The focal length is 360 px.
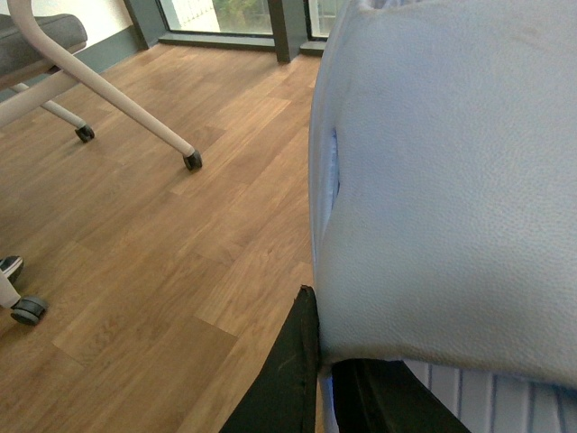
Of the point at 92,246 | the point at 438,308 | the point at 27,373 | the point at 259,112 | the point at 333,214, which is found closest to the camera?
the point at 438,308

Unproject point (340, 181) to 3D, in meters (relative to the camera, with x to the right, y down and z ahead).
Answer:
(0.012, -0.009, 0.085)

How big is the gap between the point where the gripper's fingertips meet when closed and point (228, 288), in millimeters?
618

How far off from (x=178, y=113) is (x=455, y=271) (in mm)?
1319

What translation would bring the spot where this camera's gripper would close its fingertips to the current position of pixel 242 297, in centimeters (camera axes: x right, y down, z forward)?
(-9.3, 12.0, 57.3)

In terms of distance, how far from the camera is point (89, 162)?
1124mm

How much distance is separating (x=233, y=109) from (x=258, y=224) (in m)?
0.577

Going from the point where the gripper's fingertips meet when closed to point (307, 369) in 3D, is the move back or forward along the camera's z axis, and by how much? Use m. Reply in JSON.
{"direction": "back", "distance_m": 0.036}

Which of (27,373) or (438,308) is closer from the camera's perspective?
(438,308)

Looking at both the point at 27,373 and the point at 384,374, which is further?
the point at 27,373

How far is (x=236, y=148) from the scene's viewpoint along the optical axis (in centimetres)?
104.2

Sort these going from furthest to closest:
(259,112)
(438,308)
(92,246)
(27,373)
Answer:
(259,112) > (92,246) > (27,373) > (438,308)

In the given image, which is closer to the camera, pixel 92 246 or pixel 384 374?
pixel 384 374

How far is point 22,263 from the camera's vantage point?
0.820 meters

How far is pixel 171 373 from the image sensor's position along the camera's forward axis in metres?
0.599

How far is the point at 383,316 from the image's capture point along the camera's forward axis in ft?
0.218

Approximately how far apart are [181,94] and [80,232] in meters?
0.706

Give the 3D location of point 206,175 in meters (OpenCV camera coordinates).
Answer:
(-0.222, -0.125, 0.974)

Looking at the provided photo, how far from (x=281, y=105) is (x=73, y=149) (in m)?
0.716

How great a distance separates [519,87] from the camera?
72 millimetres

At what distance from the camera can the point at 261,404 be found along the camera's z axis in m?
0.060

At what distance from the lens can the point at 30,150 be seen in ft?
4.068

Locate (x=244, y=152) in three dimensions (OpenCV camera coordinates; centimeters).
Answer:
(-12.2, -19.5, 102.0)

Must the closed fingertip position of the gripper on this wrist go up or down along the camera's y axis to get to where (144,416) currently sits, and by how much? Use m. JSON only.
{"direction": "down", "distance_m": 0.283}

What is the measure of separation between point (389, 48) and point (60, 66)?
2.336ft

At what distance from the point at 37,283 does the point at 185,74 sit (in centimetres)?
104.5

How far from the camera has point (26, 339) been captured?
0.702 meters
